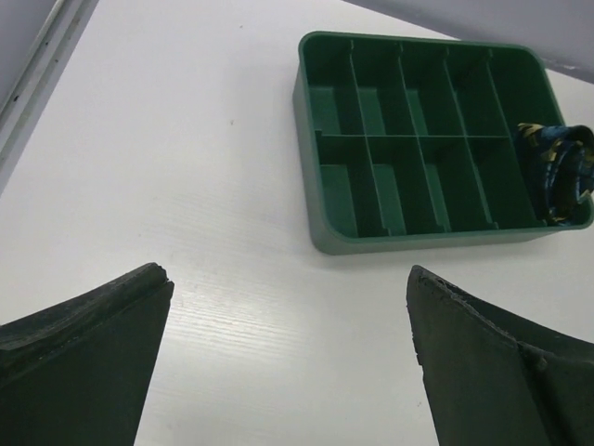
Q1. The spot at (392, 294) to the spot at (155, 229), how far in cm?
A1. roughly 25.9cm

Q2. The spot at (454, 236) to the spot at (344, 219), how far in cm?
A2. roughly 12.1cm

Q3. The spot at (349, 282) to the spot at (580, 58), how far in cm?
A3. roughly 49.8cm

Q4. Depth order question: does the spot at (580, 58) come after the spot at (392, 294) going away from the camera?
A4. yes

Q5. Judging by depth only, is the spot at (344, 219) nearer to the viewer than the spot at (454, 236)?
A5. no

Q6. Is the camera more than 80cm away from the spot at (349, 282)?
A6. no

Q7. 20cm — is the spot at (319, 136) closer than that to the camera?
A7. no

